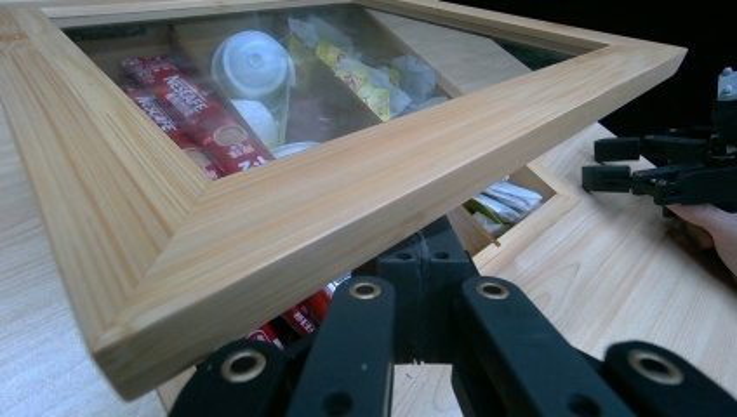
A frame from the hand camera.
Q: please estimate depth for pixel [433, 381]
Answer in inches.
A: Looks like 8.3in.
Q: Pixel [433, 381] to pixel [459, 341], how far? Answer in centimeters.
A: About 15.2cm apart.
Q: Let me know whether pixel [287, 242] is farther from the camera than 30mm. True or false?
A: True
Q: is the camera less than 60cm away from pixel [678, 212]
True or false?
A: True
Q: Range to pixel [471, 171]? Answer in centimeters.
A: Depth: 8.9cm.
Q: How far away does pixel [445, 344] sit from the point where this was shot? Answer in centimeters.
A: 8.1cm from the camera.
